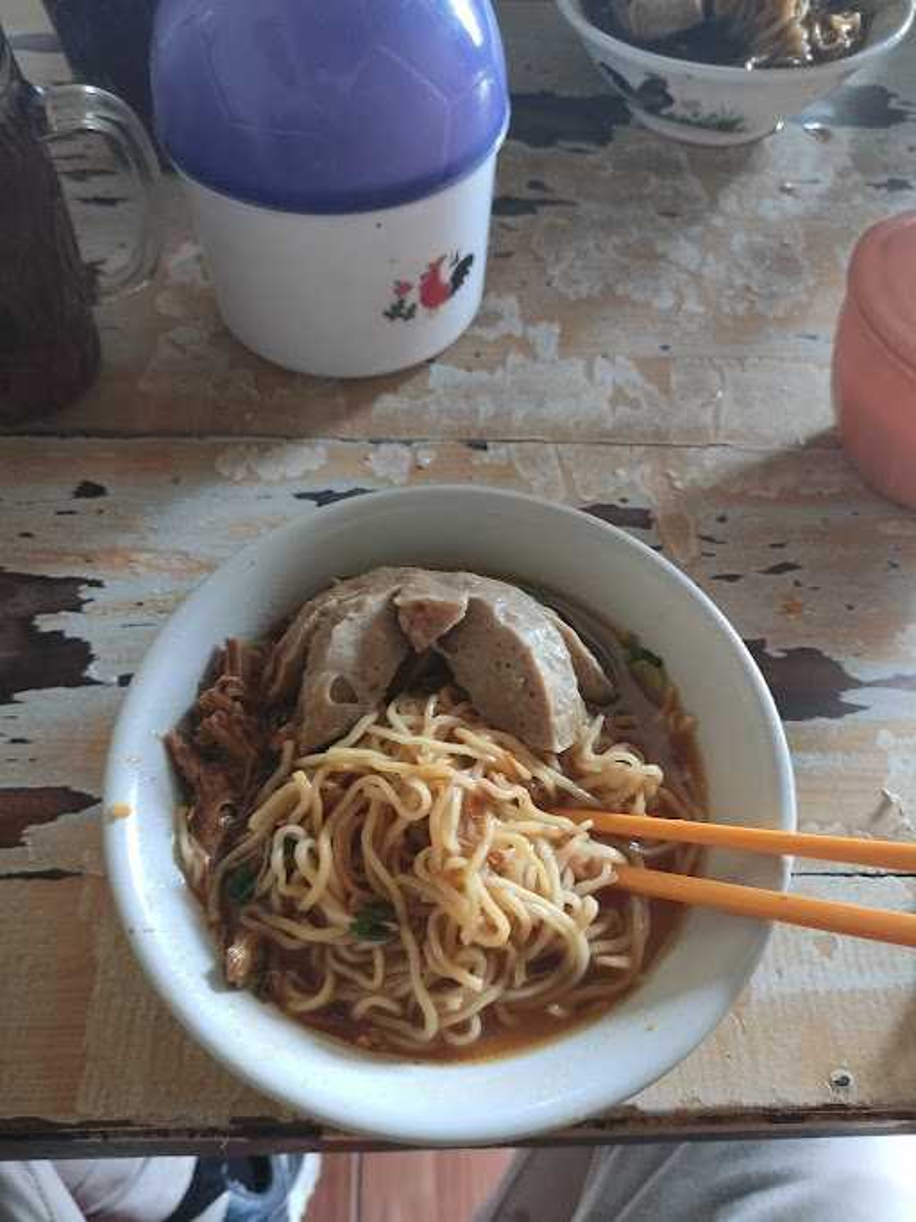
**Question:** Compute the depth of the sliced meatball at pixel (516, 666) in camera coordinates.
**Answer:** about 45.8 cm

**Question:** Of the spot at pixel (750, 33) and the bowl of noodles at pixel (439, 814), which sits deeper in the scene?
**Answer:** the spot at pixel (750, 33)

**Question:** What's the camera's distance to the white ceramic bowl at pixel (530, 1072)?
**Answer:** about 40.4 cm

